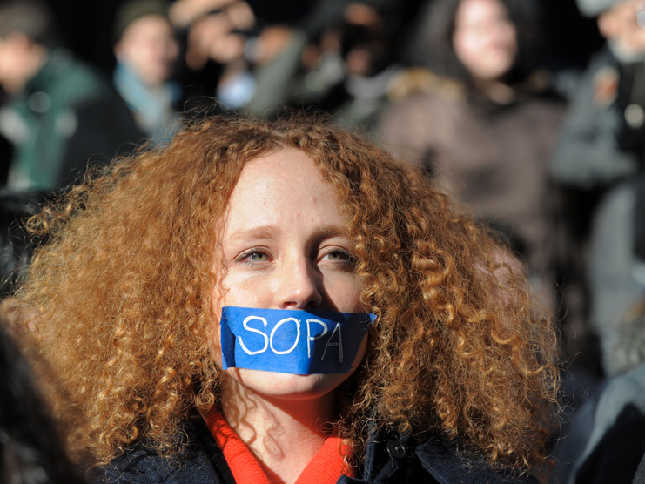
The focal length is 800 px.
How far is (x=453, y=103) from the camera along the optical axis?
13.1 ft

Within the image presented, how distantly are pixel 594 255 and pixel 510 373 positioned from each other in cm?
253

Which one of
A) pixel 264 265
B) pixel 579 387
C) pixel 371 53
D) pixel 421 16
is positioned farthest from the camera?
pixel 421 16

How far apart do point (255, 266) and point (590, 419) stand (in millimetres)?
1417

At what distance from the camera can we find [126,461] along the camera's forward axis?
166 cm

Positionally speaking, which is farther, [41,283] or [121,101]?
[121,101]

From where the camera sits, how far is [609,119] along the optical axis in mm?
4057

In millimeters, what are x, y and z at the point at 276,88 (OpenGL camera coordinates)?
(-263, 878, -4563)

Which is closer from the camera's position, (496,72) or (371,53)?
(496,72)

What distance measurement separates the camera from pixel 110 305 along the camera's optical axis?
179 centimetres

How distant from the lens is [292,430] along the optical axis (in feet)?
5.64

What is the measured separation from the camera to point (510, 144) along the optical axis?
397 cm

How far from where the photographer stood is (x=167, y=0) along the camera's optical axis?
593 cm

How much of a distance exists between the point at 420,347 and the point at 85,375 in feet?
2.46

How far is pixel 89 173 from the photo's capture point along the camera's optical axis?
207cm

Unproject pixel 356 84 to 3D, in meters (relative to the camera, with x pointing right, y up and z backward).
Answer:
(0.20, 0.95, -4.77)

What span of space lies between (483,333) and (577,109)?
2.64 metres

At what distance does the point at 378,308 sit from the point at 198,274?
15.7 inches

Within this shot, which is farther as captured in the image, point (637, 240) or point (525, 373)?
point (637, 240)

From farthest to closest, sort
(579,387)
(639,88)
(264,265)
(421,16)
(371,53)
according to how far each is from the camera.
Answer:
(421,16)
(371,53)
(639,88)
(579,387)
(264,265)

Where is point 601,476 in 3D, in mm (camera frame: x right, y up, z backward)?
(737, -621, -2083)

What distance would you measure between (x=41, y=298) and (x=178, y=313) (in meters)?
0.39

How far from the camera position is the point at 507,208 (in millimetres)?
3842
